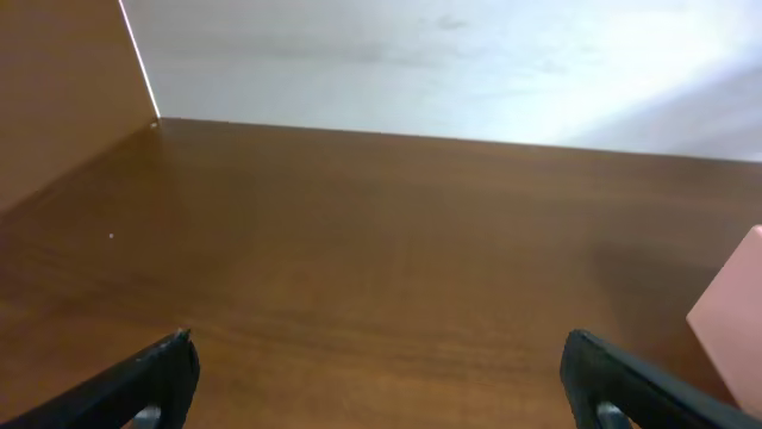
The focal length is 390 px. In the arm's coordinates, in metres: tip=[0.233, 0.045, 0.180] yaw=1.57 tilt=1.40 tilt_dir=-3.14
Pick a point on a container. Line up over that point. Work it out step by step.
Container: at (729, 321)
Spot straight below the gripper: below the picture
Offset right in the picture ≈ 0.253 m
Offset up in the picture ≈ 0.126 m
Picture right, in the arm's axes = (cos(yaw), sin(yaw)) = (cos(1.57), sin(1.57)) = (0.001, 1.000)
Picture up, in the arm's axes = (-sin(yaw), cos(yaw)) = (-1.000, 0.001)
Move = offset right * picture right + offset up * picture up = 0.253 * (0.001, 1.000) + 0.126 * (-1.000, 0.001) = (-0.126, 0.253) m
Target = tip + move = (0.233, 0.045) + (-0.126, 0.253) = (0.107, 0.298) m
Distance to move = sqrt((-0.126)^2 + 0.253^2) = 0.283 m
Lined up already (within 0.02 m)? 0.283 >= 0.02, so no
